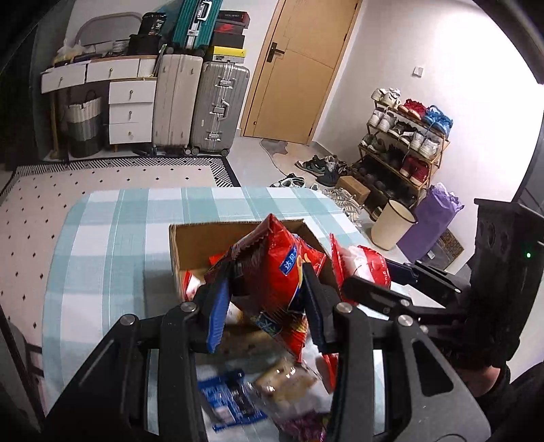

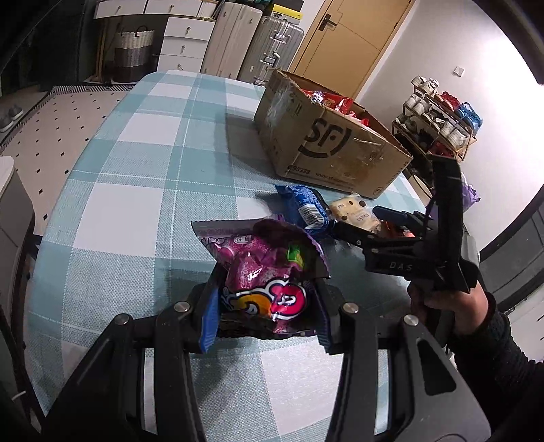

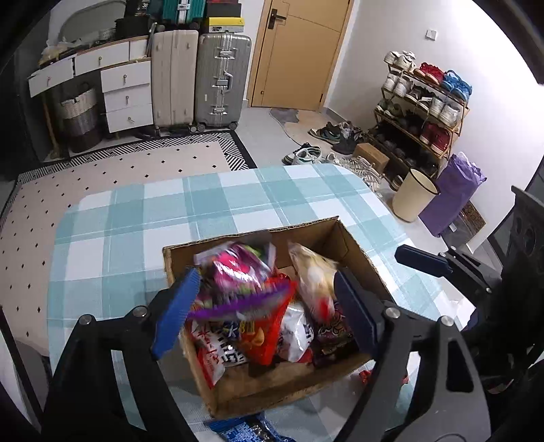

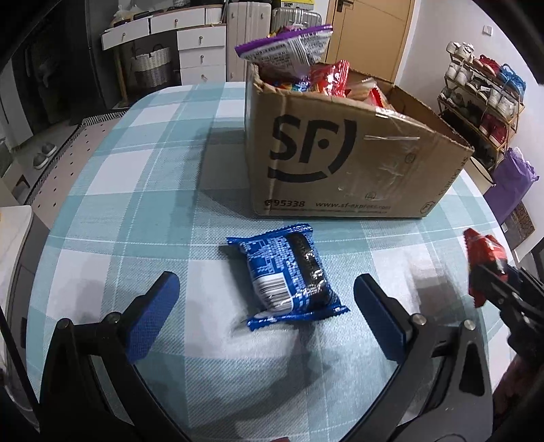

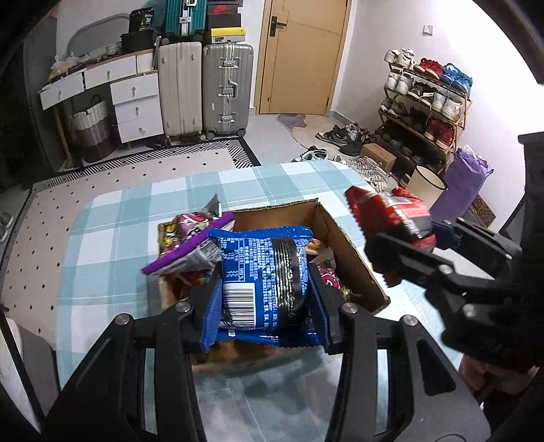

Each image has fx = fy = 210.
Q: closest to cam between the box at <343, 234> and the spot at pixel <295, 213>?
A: The box at <343, 234>.
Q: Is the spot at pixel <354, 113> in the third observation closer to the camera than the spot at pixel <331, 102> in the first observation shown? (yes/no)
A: Yes.
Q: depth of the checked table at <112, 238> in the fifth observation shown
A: 11.6 inches.
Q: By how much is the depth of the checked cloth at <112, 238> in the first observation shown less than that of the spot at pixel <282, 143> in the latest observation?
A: 50.1 inches.
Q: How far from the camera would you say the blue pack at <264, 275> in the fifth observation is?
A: 4.0 inches.
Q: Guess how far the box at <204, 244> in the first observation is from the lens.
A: 10.9 inches.
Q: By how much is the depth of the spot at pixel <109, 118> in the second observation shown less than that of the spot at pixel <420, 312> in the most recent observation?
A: 1.5 inches.
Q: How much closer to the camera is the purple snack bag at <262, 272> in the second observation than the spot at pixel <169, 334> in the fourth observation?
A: 0.8 inches.
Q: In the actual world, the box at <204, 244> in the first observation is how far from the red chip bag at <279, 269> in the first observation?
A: 8.0 inches.
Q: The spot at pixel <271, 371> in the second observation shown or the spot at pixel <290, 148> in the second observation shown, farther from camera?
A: The spot at pixel <290, 148> in the second observation shown.
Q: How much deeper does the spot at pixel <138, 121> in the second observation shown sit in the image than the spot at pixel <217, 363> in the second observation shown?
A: 4.7 inches.
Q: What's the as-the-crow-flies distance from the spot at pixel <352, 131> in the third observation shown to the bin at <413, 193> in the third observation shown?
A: 36.2 inches.
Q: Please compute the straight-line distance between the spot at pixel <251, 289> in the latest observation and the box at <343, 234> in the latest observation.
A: 6.1 inches.
